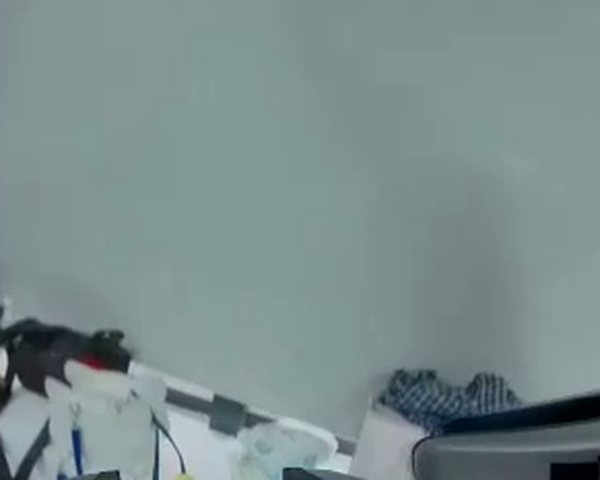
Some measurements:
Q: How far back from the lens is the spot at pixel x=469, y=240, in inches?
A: about 21.5 inches
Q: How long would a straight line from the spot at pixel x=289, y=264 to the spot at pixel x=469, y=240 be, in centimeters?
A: about 31.5 centimeters
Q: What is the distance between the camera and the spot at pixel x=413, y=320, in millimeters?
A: about 560 millimeters
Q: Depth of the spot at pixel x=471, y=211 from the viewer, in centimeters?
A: about 54.5 centimeters
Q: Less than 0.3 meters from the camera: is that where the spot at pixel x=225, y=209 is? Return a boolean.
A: false
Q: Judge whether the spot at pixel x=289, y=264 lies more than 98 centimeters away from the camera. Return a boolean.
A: false
